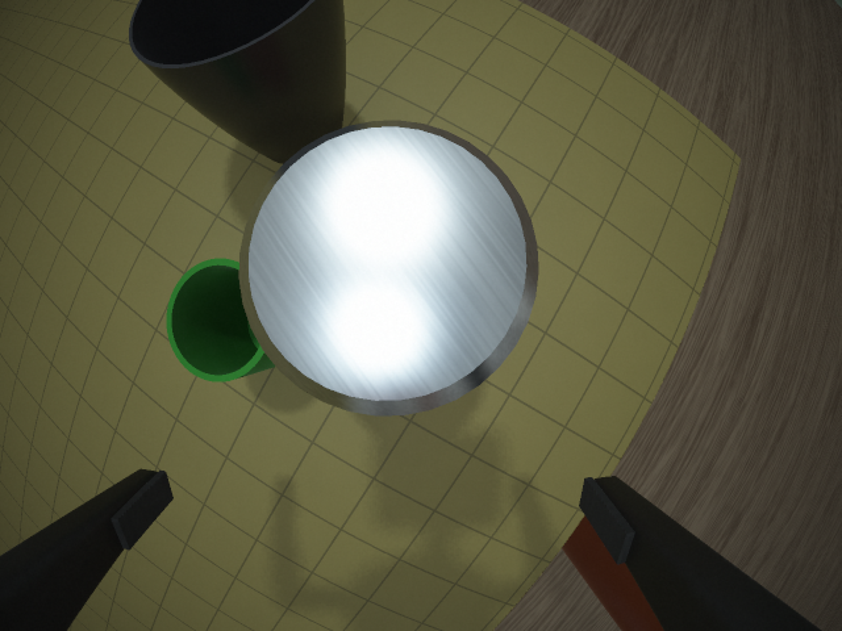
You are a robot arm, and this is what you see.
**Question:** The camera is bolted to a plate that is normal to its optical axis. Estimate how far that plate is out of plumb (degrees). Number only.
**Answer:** 87

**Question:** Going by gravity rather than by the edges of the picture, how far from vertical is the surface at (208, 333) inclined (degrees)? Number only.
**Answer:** 1

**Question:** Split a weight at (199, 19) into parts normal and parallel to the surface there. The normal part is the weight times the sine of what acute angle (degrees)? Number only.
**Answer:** 5

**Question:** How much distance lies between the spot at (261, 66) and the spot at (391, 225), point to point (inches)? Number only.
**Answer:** 3.0

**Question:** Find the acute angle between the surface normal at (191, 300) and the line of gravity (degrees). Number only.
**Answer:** 89

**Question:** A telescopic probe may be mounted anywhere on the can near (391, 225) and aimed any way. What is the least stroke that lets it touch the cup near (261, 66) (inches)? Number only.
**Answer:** 1.7

